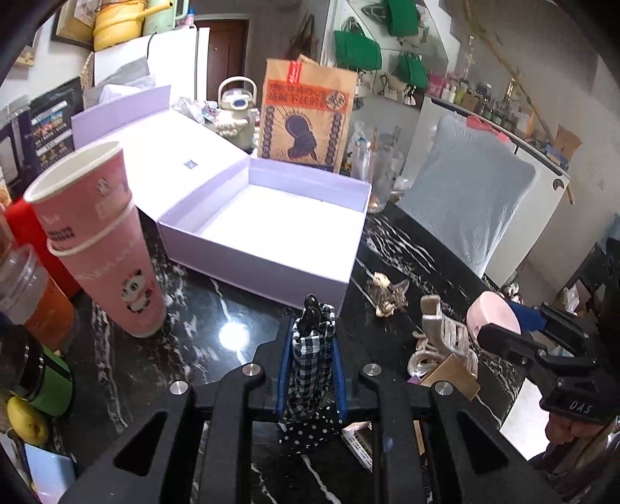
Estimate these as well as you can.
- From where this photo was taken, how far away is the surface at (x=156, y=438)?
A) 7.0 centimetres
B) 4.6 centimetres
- B
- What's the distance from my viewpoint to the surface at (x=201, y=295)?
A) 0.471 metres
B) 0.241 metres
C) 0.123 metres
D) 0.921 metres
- B
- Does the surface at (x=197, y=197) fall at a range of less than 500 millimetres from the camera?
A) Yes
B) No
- A
